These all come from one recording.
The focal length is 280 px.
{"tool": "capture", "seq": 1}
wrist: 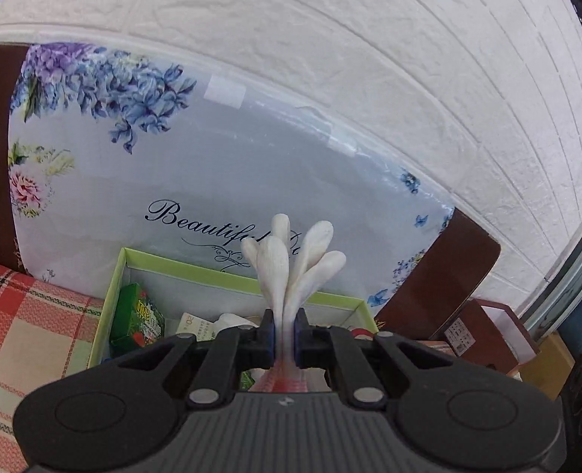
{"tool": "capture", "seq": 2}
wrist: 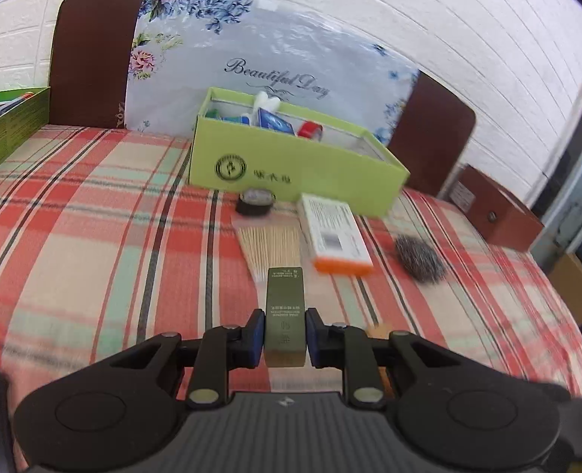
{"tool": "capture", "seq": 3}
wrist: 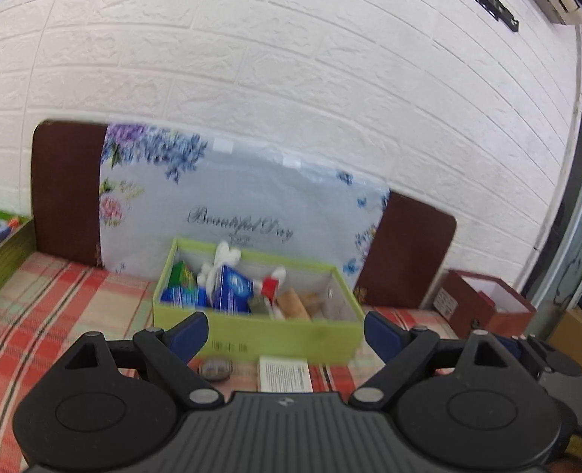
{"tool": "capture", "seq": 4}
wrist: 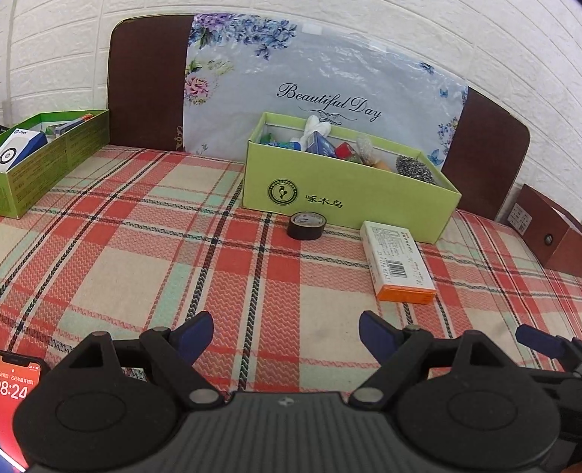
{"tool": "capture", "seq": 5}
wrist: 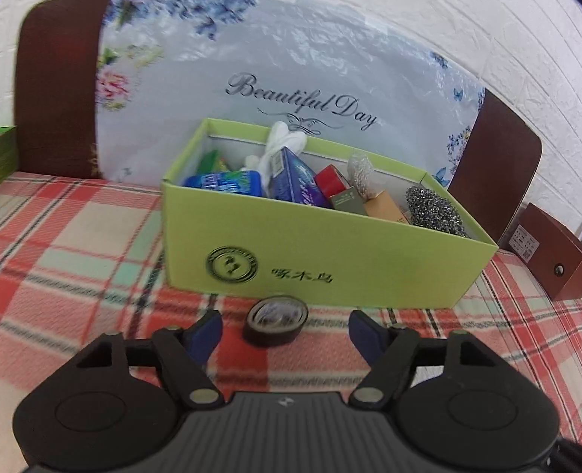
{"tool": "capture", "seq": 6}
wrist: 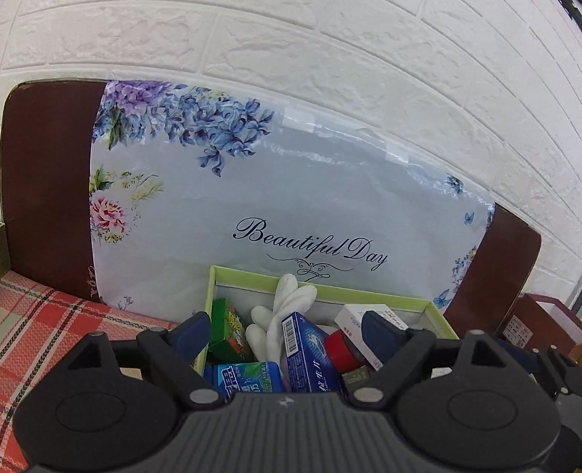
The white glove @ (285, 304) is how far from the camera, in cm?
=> 25.8cm
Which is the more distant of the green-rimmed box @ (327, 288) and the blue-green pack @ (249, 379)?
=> the green-rimmed box
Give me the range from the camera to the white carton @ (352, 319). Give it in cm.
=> 23.3cm
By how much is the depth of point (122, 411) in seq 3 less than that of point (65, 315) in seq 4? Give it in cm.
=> 12.7cm
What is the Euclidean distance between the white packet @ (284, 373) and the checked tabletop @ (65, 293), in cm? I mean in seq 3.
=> 35.7cm
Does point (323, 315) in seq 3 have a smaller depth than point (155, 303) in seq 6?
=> no
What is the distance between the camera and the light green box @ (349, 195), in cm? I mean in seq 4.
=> 32.4cm
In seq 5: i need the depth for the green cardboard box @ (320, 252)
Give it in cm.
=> 18.3cm
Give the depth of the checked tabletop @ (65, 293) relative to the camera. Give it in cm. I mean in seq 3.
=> 32.4cm
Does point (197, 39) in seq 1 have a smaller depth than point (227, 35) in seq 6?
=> yes
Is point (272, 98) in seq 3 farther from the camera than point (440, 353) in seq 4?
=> yes
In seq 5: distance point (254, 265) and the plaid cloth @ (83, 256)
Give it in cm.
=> 15.0cm
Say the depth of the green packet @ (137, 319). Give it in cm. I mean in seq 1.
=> 21.3cm
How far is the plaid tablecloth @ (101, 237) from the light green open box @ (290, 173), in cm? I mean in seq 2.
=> 21.6cm
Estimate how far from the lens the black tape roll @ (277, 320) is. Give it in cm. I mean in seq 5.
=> 17.5cm
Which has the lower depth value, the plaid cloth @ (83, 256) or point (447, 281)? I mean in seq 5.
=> the plaid cloth @ (83, 256)
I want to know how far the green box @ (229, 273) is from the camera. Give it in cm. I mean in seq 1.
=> 27.8cm
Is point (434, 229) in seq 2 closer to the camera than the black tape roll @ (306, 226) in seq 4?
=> no
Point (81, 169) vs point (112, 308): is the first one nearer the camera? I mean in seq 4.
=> no
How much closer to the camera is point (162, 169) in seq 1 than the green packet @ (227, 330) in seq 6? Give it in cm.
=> 3.6cm
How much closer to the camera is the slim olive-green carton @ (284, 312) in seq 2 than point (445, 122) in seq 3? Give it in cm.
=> 31.8cm
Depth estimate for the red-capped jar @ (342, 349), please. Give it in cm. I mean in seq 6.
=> 22.7cm
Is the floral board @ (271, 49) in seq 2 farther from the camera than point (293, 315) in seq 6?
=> yes
